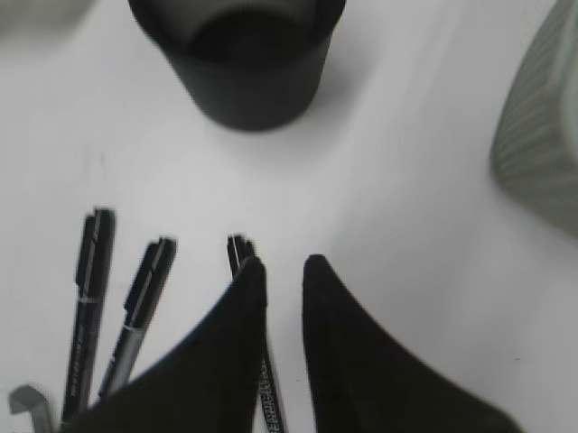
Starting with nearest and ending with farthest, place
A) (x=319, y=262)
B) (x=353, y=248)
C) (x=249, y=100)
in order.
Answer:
(x=319, y=262), (x=249, y=100), (x=353, y=248)

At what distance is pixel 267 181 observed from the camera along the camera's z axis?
0.677ft

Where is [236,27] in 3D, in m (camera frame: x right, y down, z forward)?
(-0.025, -0.079, 0.204)

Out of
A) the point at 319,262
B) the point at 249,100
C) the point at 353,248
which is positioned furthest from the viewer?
the point at 353,248

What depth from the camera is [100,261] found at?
0.201 m

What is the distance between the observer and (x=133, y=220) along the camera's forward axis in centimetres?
20.4

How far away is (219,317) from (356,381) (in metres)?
0.032

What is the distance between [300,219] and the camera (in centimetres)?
20.5

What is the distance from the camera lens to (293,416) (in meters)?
0.201

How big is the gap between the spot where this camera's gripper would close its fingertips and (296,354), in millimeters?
92

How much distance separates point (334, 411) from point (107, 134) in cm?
17.7

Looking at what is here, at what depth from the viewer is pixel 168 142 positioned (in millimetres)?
207

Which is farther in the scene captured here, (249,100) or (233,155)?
(233,155)

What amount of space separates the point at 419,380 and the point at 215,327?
3.7cm

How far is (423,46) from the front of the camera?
0.213m

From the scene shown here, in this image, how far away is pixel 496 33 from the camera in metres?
0.214

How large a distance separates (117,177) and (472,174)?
0.165 metres

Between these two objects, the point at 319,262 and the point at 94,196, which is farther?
the point at 94,196

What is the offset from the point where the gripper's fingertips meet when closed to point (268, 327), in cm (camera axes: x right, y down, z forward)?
(-0.9, 3.2, 8.1)

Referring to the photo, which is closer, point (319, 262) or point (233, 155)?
point (319, 262)

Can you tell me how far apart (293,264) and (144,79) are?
0.112 meters

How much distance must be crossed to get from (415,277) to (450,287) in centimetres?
1.6

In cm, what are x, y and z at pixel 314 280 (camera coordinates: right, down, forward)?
(0.6, 1.9, 10.3)

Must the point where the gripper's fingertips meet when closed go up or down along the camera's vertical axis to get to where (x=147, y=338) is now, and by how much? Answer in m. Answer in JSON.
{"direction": "down", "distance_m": 0.037}

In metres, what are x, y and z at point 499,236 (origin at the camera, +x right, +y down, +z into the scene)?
(0.096, 0.017, 0.206)

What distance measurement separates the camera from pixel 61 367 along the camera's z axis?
7.88 inches

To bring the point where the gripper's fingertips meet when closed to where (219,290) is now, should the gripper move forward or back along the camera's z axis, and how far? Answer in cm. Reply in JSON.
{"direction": "forward", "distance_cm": 8.2}
